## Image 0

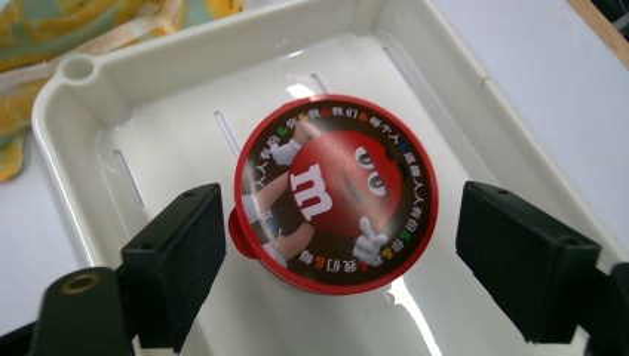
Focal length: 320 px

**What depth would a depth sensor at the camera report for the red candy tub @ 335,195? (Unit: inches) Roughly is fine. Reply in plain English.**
Roughly 4 inches.

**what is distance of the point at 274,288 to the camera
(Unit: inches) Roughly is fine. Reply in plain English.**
About 6 inches.

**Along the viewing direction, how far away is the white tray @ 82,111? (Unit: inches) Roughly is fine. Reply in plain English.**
Close to 6 inches.

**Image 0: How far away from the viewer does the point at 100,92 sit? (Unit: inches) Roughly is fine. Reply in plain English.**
Looks like 6 inches.

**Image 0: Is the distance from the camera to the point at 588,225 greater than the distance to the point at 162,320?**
Yep.

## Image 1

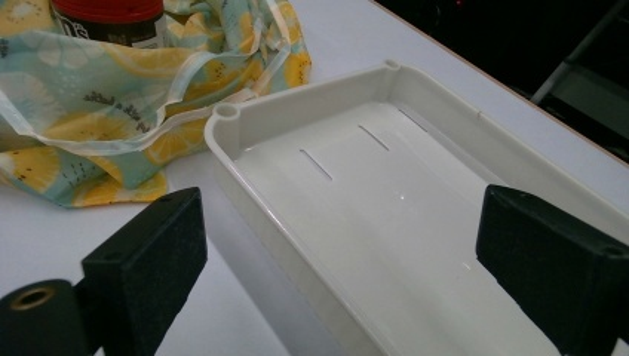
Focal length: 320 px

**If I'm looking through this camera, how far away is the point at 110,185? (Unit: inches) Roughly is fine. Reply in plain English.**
7 inches from the camera.

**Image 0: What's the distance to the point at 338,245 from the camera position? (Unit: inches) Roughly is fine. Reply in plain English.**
4 inches from the camera.

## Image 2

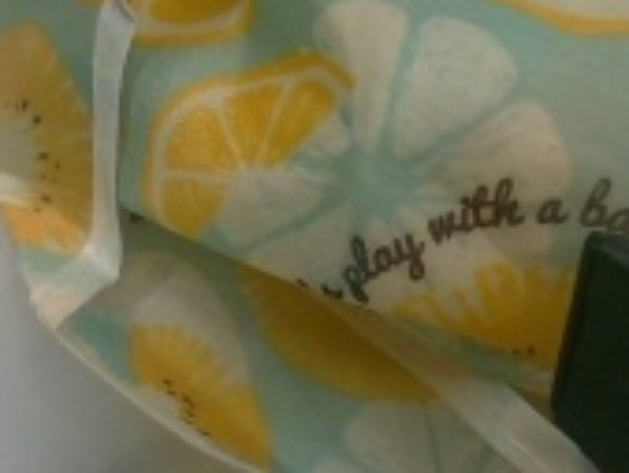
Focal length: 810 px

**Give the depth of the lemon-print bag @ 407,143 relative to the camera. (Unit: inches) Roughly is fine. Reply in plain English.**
About 4 inches from the camera.

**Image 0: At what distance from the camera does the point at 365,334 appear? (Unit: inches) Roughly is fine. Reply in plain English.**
Maybe 6 inches.

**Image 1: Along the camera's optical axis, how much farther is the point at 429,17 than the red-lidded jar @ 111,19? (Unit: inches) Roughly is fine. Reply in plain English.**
61 inches behind.

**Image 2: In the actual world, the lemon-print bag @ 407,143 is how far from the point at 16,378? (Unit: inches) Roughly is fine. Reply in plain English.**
About 3 inches, straight-line.

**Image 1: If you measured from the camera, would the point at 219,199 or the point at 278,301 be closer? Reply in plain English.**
The point at 278,301, I think.

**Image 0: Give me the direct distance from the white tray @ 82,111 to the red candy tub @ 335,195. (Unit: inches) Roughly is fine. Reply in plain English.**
Around 5 inches.

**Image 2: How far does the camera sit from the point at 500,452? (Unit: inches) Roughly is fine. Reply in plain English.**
That's 4 inches.

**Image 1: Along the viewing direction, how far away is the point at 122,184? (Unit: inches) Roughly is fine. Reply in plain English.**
I'd say 7 inches.

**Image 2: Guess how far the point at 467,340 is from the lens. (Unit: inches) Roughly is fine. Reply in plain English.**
Looks like 4 inches.

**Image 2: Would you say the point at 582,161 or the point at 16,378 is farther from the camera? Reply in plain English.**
The point at 16,378 is the farther one.

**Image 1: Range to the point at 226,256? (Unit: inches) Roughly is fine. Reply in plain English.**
Depth: 7 inches.

